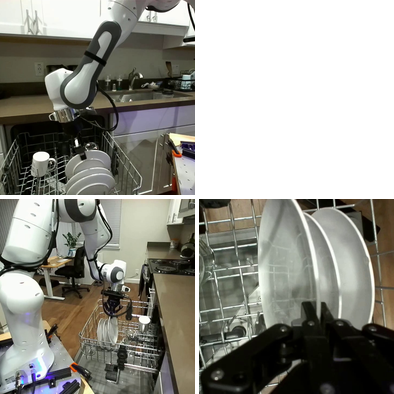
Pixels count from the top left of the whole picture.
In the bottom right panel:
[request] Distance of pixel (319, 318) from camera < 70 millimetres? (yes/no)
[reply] No.
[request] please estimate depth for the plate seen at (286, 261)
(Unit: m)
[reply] It's about 0.244 metres away.
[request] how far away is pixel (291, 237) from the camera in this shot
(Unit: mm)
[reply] Estimated at 223 millimetres.
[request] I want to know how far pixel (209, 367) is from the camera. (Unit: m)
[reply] Estimated at 0.087 metres.
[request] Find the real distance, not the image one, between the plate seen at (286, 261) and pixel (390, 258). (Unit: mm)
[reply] They're about 921 millimetres apart.
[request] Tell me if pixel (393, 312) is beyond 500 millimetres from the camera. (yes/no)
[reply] Yes.
